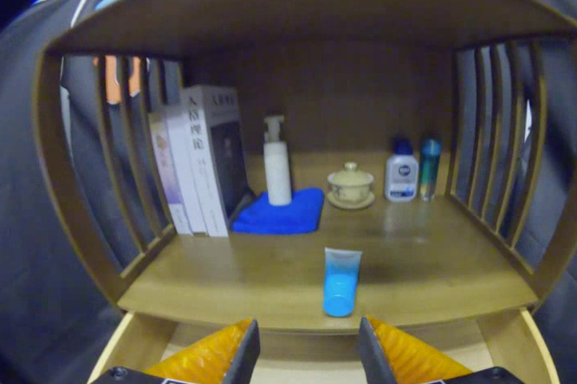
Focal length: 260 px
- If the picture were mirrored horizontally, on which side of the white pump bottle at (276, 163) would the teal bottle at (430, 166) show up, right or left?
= left
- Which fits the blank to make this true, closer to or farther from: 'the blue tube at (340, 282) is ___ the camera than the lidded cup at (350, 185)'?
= closer to
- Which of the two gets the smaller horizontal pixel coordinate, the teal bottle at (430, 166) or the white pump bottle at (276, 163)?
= the white pump bottle
